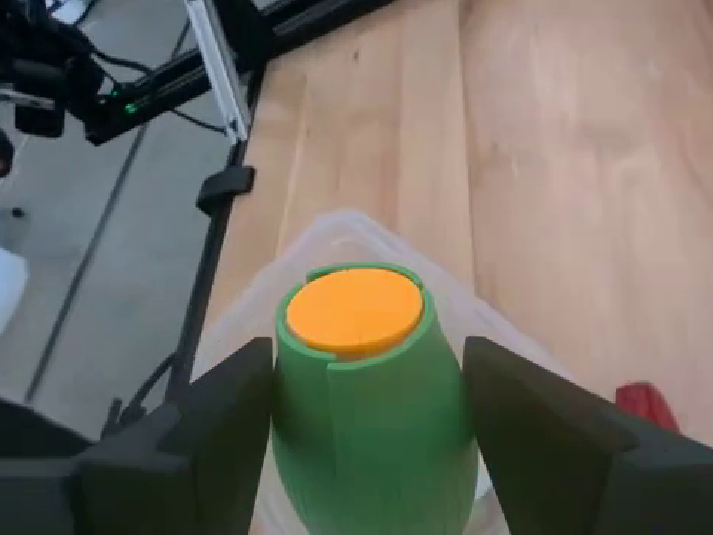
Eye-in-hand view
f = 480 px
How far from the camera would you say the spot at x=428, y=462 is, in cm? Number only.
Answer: 9.0
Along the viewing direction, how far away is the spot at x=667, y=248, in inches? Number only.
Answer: 8.7
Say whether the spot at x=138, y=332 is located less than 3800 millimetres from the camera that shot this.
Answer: Yes.
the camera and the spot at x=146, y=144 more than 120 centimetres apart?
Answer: Yes.
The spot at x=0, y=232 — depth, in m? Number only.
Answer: 2.602
